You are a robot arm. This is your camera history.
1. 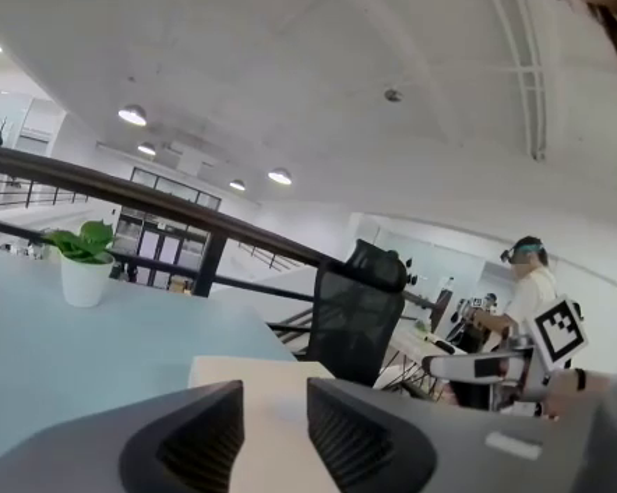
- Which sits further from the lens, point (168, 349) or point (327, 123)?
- point (327, 123)
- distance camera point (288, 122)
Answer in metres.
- 3.82 m
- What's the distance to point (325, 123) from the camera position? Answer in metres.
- 3.60 m
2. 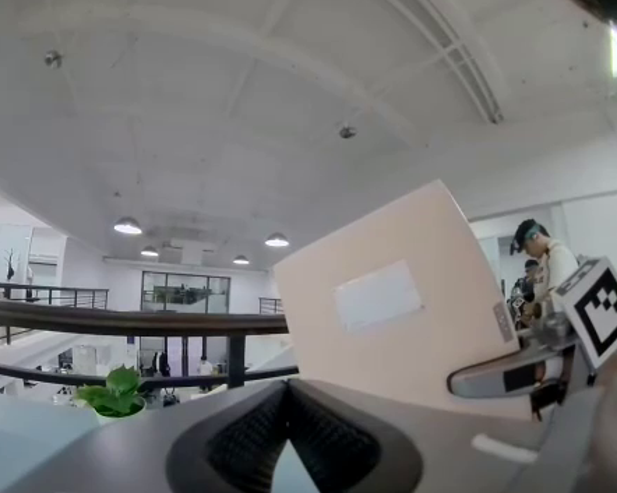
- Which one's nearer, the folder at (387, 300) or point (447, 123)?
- the folder at (387, 300)
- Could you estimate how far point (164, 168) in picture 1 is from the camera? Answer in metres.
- 5.03 m
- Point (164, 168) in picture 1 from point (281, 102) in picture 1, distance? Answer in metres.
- 3.96 m
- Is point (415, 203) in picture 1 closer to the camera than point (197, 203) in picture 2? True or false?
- true
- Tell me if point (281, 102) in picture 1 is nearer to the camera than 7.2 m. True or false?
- true
